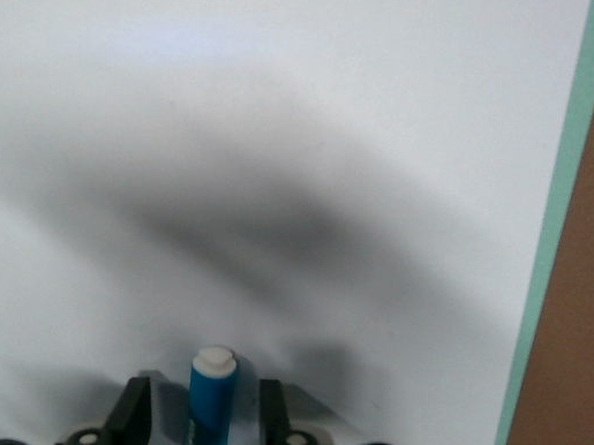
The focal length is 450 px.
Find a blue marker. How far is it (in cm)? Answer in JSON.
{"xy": [215, 363], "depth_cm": 15.1}
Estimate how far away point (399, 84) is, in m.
0.140
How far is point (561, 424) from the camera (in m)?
0.161
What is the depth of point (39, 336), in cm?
16.5
